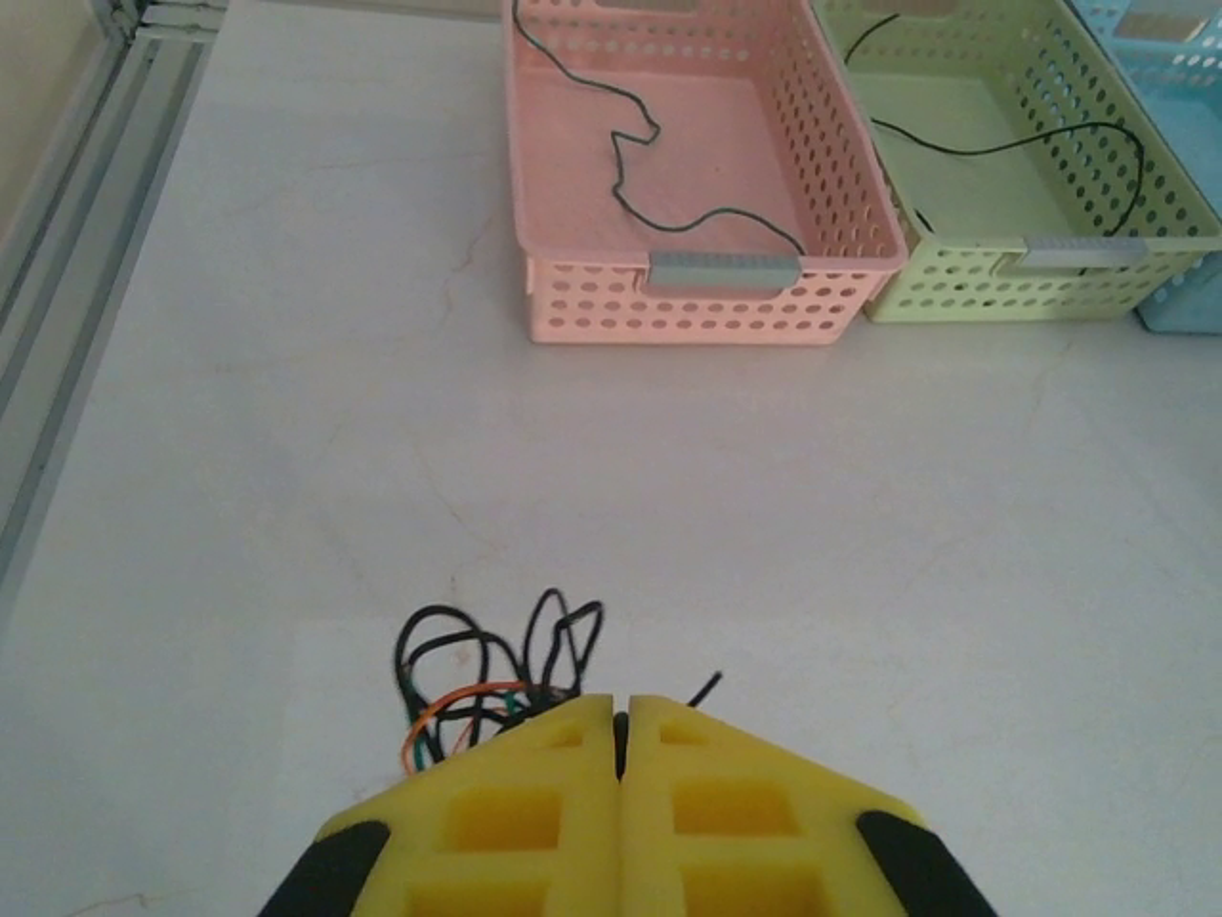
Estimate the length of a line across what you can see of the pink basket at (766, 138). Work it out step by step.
Actual size: about 23.4 cm
Opposite edges: (514, 171), (881, 171)
Apparent size = 881 - 514 = 367 px
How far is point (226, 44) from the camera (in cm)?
54.0
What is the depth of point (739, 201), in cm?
51.7
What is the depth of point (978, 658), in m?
0.377
